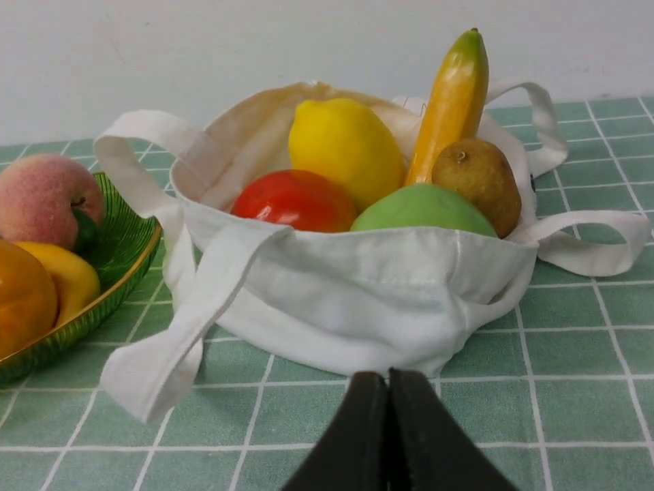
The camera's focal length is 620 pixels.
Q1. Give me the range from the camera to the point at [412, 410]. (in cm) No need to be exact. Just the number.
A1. 10

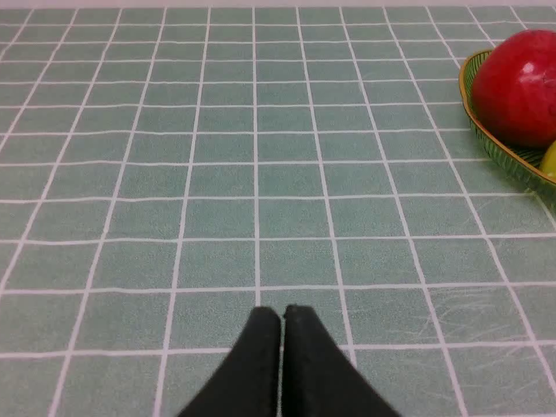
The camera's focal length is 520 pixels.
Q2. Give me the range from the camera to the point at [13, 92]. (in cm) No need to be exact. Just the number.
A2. 46

